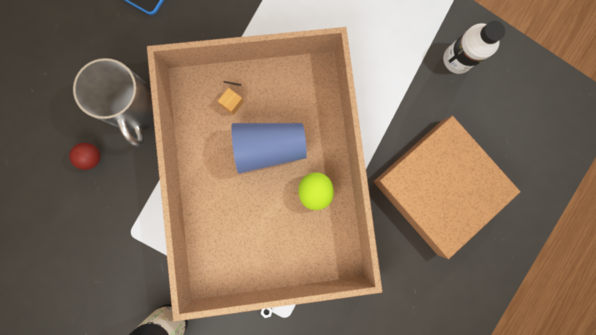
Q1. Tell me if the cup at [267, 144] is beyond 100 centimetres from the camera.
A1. No

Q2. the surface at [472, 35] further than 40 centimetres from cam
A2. Yes

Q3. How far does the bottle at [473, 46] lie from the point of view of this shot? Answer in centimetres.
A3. About 55.6 centimetres

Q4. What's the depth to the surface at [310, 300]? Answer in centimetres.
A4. About 52.6 centimetres

